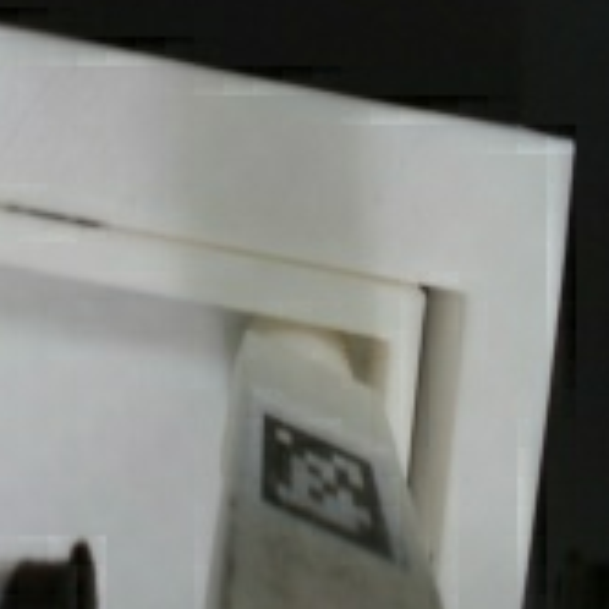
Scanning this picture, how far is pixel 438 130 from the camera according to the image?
4.74 inches

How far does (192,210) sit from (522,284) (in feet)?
0.233

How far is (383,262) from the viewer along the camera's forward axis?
0.406 ft

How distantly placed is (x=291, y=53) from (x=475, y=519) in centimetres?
7.6

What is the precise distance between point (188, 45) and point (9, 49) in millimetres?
42

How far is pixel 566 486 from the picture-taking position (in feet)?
0.535

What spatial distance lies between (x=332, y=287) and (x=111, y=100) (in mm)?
50

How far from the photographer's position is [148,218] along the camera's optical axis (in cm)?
12.0

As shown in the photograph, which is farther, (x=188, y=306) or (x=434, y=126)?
(x=188, y=306)

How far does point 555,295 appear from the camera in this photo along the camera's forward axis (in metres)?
0.128

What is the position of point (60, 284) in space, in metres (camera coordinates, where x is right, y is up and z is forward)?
(-0.062, 0.003, 0.146)

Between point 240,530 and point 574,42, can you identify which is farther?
point 574,42

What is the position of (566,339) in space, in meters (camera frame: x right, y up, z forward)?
(0.070, -0.005, 0.158)

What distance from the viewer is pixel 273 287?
12.3 cm

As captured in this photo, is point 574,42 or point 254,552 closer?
point 254,552

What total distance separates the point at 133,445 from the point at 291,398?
0.060 m

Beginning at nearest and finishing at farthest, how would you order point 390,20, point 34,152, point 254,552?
point 254,552 → point 34,152 → point 390,20

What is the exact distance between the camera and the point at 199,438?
153mm

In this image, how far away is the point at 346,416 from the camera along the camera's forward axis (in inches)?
4.50

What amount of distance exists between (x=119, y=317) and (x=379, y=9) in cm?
7.9

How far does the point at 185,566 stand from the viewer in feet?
0.517

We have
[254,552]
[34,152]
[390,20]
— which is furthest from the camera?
[390,20]

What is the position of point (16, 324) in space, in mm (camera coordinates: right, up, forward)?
(-74, -3, 147)
